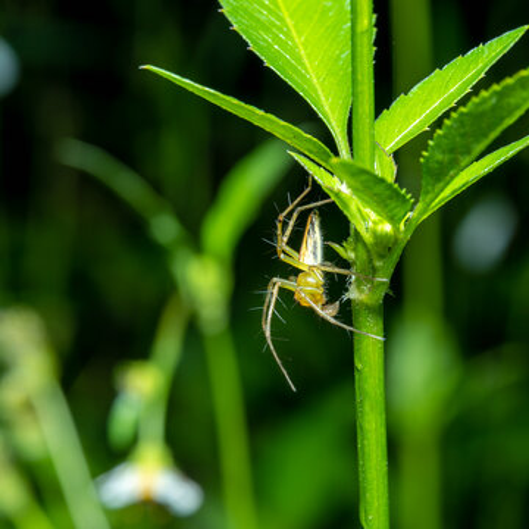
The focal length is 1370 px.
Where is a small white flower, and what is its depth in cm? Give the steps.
Position in the image: (150, 485)
Endpoints: (97, 478), (203, 494)
Apparent size = sqrt((203 - 97)^2 + (494 - 478)^2) = 107 px
True size ≈ 1.8 cm
Depth = focal length * true size / apparent size = 1370 * 1.8 / 107 = 23.0 cm
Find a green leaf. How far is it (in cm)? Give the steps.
Position in the image: (254, 116)
Endpoints: (141, 66), (332, 156)
Apparent size = sqrt((332 - 141)^2 + (156 - 66)^2) = 211 px
True size ≈ 1.8 cm
Depth = focal length * true size / apparent size = 1370 * 1.8 / 211 = 11.7 cm
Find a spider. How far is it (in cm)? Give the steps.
Position in the image: (307, 275)
Endpoints: (296, 390), (309, 180)
Apparent size = sqrt((309 - 296)^2 + (390 - 180)^2) = 210 px
True size ≈ 2.2 cm
Depth = focal length * true size / apparent size = 1370 * 2.2 / 210 = 14.4 cm
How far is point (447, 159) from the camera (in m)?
0.117
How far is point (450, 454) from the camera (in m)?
0.331
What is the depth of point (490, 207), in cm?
34.5
